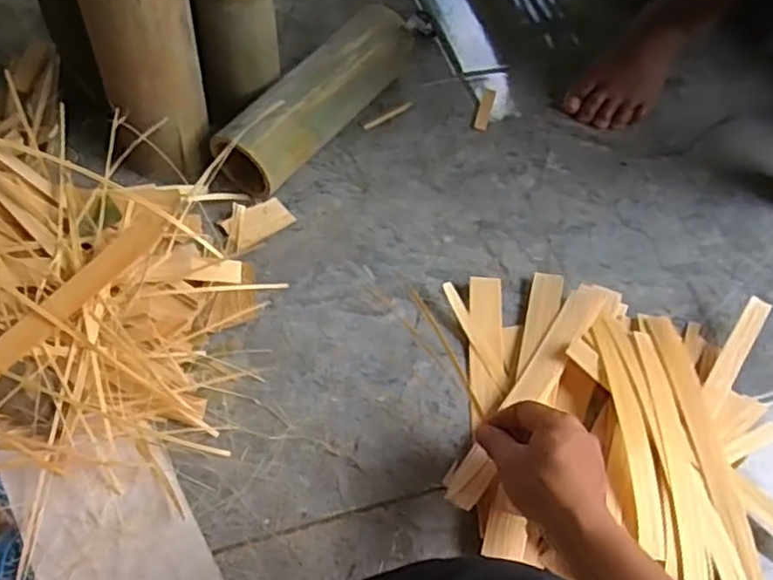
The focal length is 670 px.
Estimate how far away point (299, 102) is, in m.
0.729
